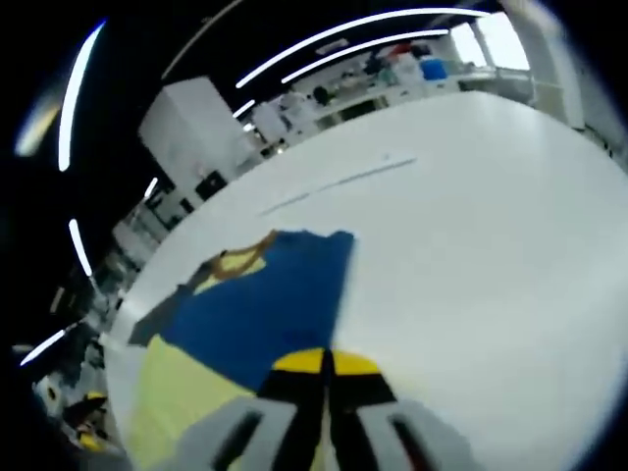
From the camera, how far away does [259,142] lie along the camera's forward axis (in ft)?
7.324

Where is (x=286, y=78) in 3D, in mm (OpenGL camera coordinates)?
(-1075, 5010, -4252)

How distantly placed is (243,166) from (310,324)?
2.831 metres

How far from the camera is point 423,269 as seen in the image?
0.461 ft

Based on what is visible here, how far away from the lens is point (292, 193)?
1.247ft

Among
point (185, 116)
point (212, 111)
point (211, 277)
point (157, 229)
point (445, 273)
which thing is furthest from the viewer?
point (157, 229)

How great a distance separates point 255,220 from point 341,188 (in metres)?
0.188

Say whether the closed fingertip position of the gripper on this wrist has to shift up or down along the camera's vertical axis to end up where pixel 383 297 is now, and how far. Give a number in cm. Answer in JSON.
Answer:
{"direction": "up", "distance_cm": 2.3}

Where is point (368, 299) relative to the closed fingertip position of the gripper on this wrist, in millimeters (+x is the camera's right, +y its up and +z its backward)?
(22, 21, -19)

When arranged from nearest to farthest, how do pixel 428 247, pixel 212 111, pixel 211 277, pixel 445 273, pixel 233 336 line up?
pixel 445 273
pixel 428 247
pixel 233 336
pixel 211 277
pixel 212 111

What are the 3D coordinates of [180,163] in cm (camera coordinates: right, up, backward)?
(-197.2, 124.0, -212.4)

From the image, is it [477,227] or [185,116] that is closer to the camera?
[477,227]

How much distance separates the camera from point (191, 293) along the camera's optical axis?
0.974 ft

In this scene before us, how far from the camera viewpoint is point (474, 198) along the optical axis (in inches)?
6.15

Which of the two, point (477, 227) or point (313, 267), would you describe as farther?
point (313, 267)

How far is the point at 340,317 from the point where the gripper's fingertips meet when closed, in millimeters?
22

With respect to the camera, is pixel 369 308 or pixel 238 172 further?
pixel 238 172

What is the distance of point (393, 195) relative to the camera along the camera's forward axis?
222 mm

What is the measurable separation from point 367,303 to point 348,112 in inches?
124.95

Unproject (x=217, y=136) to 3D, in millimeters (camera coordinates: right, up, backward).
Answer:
(-1410, 1551, -2149)

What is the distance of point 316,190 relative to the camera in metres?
0.335

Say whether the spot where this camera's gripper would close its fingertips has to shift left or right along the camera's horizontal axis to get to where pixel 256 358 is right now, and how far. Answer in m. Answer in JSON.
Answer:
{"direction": "left", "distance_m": 0.066}

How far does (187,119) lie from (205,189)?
1.015 meters

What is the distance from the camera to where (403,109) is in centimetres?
55.5

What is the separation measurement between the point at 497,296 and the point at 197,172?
3.000 m

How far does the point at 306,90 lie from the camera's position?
4524 mm
